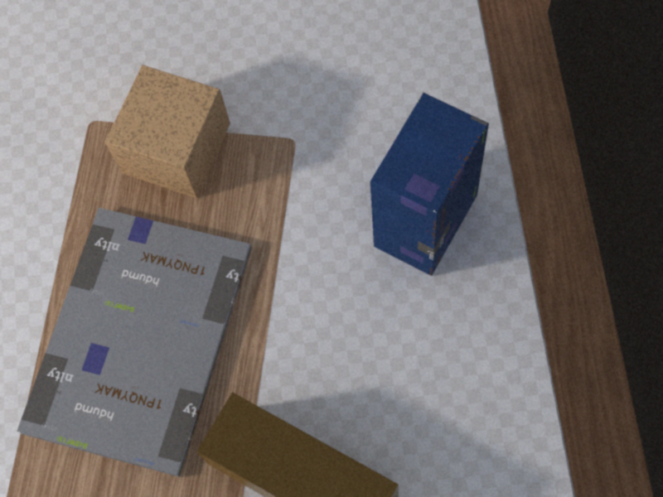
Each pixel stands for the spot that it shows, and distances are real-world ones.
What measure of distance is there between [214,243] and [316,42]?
248 millimetres

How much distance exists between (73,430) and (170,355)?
0.365ft

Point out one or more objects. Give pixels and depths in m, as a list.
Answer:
- box (168, 131): 1.096 m
- book (137, 341): 1.091 m

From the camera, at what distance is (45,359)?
3.574 ft

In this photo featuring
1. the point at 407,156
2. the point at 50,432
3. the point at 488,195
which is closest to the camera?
the point at 407,156

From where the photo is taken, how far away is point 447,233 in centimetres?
106.7

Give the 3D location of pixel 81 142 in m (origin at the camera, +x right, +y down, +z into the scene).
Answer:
(-0.256, -0.108, 1.181)

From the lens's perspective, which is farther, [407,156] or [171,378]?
[171,378]

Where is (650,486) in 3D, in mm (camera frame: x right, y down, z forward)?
(532, 398, 1926)

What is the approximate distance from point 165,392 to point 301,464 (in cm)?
16.3

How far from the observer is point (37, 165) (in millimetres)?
1175

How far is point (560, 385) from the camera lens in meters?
1.99

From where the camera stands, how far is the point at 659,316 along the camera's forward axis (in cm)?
173.1

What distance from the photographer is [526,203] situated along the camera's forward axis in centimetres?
211.4

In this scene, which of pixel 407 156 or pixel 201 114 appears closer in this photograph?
pixel 407 156

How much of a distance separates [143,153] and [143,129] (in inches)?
0.99

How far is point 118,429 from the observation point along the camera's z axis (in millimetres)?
1062

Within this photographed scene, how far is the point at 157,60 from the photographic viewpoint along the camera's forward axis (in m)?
1.21
